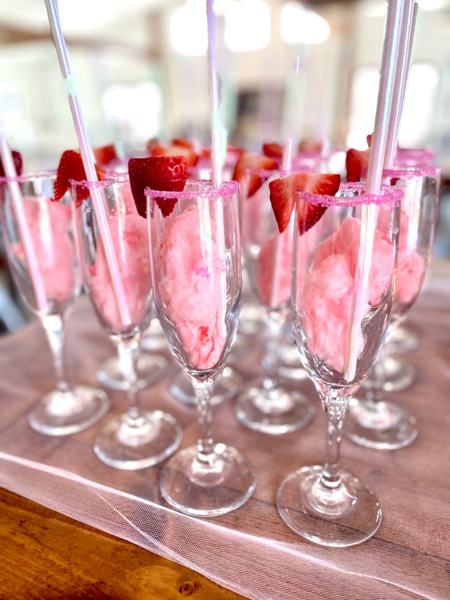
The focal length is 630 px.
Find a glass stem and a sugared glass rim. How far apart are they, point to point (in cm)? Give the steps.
Glass stem: pixel (334, 439), depth ≈ 36.5 cm
Sugared glass rim: pixel (356, 200), depth ≈ 29.7 cm
Gap in the image plane ≈ 12.8 cm
Depth gap = 36.5 - 29.7 = 6.8 cm
Straight-line distance = √(gap in the image plane² + depth gap²) = √(12.8² + 6.8²) = 14.5 cm
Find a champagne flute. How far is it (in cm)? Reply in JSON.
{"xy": [331, 348], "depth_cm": 33.0}
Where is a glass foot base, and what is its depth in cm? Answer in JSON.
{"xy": [328, 509], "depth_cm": 36.2}
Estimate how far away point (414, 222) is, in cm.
41.0
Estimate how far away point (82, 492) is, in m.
0.37
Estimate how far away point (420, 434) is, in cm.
41.9
